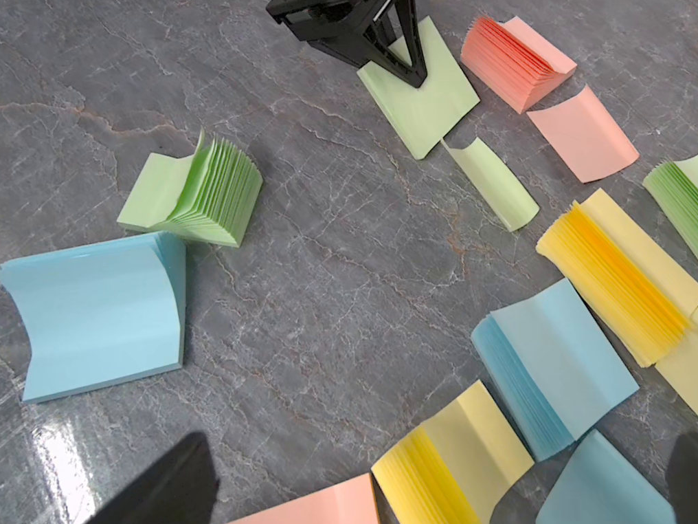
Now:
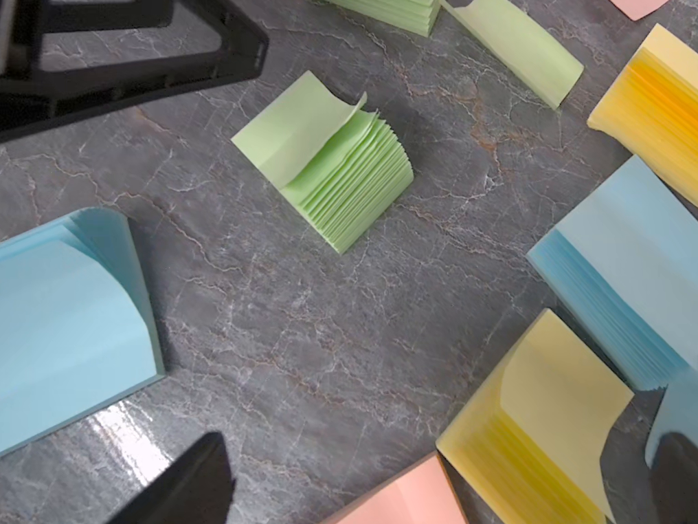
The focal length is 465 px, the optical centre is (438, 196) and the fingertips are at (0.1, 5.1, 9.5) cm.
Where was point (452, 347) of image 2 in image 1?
[400, 396]
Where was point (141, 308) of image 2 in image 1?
[180, 313]
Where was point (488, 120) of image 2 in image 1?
[462, 232]
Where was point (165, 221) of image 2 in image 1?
[212, 255]
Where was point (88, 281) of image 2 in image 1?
[152, 282]
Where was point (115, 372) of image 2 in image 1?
[147, 355]
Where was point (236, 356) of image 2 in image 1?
[236, 365]
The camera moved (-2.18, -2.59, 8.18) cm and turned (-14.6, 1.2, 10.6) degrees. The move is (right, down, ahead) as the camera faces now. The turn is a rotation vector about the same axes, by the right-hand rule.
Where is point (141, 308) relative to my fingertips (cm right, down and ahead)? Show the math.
In image 1: (180, 313)
Lens distortion: small
Corrected for the turn = (180, 313) rotated by (14.6, -1.2, -10.6) degrees = (193, 238)
Shift in y = 238 - 308 = -70 px
Pixels from centre = 238 - 196 = 42 px
Depth = (focal length · move down - pixels from centre · move ahead) / shift = (465 · (-2.59) - 42 · 8.18) / (-70) = (-1204.35 - 343.56) / (-70) = -1547.91 / (-70) = 22.1 cm
Right of the camera ≈ -14.2 cm
Down from the camera ≈ 5.0 cm
From the fingertips = (right, down, depth) - fingertips = (-14.2, 5.0, 22.1) - (0.1, 5.1, 9.5) = (-14.3, -0.1, 12.6) cm
Would the fingertips close on that exact spot? no
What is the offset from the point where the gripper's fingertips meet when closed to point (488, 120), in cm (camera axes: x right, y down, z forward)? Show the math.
In image 1: (462, 232)
Lens distortion: small
Corrected for the turn = (462, 232) rotated by (14.6, -1.2, -10.6) degrees = (448, 109)
Shift in x = 448 - 488 = -40 px
Pixels from centre = 448 - 438 = 10 px
Depth = (focal length · move right - pixels from centre · move ahead) / shift = (465 · (-2.18) - 10 · 8.18) / (-40) = (-1013.7 - 81.8) / (-40) = -1095.5 / (-40) = 27.4 cm
Right of the camera ≈ 2.9 cm
Down from the camera ≈ -4.1 cm
From the fingertips = (right, down, depth) - fingertips = (2.9, -4.1, 27.4) - (0.1, 5.1, 9.5) = (2.8, -9.2, 17.9) cm
Would the fingertips close on that exact spot? no
